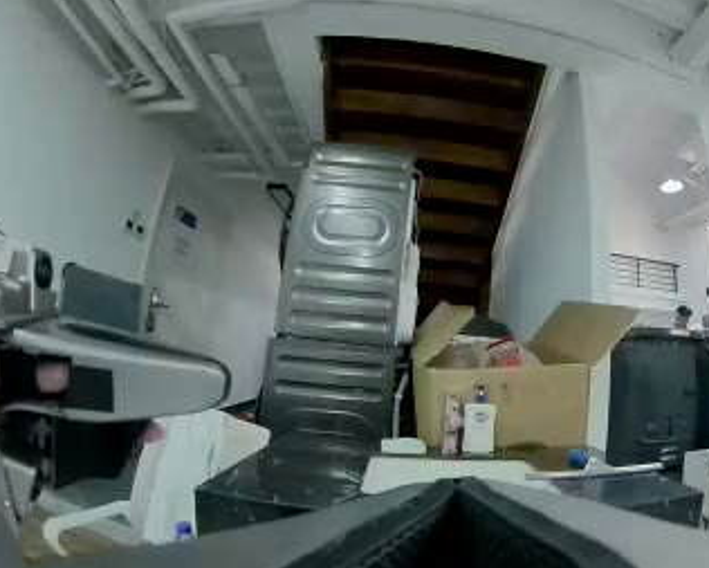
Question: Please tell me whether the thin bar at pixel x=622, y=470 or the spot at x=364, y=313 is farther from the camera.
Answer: The spot at x=364, y=313 is farther.

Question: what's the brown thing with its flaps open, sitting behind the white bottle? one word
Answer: Box

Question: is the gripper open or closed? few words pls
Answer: can't tell from this view

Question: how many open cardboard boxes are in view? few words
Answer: just one

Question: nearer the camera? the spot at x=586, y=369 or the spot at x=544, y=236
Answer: It looks like the spot at x=586, y=369 is nearer.

